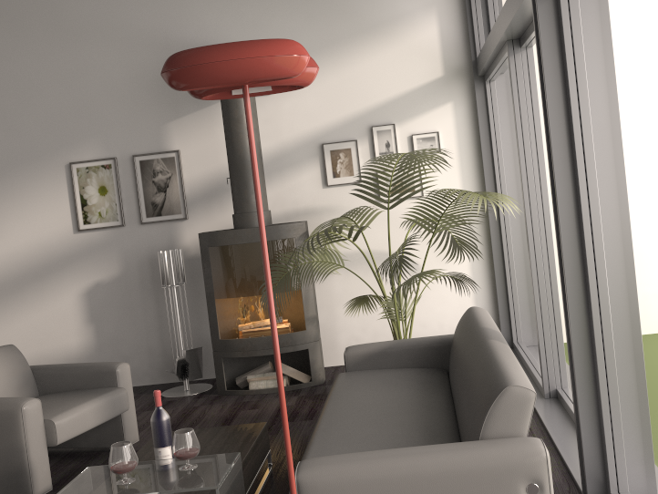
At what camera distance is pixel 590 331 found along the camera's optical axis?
3.28 meters

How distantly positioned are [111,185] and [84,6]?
1.49 m

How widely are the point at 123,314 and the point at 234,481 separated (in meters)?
3.75

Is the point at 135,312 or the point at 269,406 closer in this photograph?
the point at 269,406

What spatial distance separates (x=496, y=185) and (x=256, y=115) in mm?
1962

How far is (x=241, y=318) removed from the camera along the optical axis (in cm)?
642

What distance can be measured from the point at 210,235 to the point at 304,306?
89 centimetres

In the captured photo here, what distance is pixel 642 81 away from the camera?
6310 millimetres

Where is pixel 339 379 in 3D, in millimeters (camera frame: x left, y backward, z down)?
(-59, -4391, 716)

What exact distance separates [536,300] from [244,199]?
2.32 m

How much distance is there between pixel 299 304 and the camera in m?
6.35

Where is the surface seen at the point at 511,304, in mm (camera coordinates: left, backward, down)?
(-1461, -6401, 463)

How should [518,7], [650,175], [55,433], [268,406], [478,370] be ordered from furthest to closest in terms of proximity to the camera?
[650,175] → [268,406] → [55,433] → [518,7] → [478,370]

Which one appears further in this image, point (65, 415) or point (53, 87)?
point (53, 87)

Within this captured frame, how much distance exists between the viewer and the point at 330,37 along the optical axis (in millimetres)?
6540

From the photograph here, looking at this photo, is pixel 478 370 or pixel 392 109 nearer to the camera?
pixel 478 370

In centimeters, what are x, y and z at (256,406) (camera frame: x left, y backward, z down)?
(50, -572, 112)

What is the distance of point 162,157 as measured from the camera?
265 inches

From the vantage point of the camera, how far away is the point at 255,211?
606 cm

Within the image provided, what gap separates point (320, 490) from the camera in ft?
8.65

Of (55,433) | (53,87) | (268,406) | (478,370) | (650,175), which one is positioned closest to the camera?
(478,370)

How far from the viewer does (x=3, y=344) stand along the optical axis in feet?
23.0

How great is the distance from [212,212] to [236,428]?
110 inches
